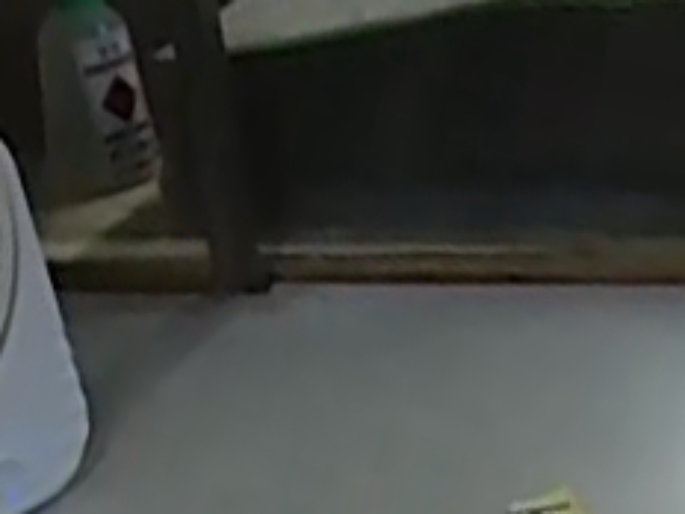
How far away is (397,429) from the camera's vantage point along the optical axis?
65.7 centimetres

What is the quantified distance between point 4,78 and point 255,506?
18.71 inches

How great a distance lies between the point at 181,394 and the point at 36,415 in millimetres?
71

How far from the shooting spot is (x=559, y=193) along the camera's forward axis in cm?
85.4

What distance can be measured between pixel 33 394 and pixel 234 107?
0.219m

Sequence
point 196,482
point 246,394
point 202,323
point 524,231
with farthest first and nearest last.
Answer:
1. point 524,231
2. point 202,323
3. point 246,394
4. point 196,482

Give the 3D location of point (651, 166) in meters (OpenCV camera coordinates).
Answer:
(0.140, -0.041, 0.786)

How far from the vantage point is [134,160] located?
38.56 inches

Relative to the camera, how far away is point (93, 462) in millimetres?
664

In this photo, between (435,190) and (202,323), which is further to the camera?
(435,190)

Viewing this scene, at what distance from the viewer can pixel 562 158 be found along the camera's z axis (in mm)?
823

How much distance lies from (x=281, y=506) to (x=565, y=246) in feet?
0.891

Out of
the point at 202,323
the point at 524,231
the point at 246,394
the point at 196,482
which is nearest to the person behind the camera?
the point at 196,482

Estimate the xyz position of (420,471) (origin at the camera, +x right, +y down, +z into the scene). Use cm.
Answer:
(2.9, 7.9, 63.4)

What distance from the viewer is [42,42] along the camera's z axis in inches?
37.50

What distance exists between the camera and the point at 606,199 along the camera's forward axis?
2.701ft

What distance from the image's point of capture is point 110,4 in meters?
0.953

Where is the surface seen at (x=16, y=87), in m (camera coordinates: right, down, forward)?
(-0.190, -0.099, 0.999)

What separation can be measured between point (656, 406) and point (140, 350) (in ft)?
0.726

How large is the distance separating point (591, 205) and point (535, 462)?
24.9cm

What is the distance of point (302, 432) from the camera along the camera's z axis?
66.0cm

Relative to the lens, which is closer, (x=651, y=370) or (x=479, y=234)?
(x=651, y=370)

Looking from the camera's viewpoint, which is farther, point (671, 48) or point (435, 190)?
point (435, 190)
